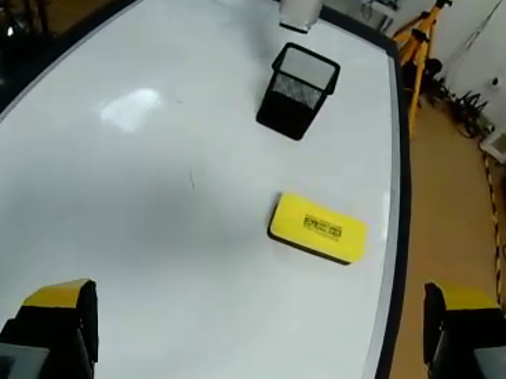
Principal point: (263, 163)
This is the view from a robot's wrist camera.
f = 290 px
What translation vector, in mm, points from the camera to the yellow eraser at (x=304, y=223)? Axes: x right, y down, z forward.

(46, 68, 304)

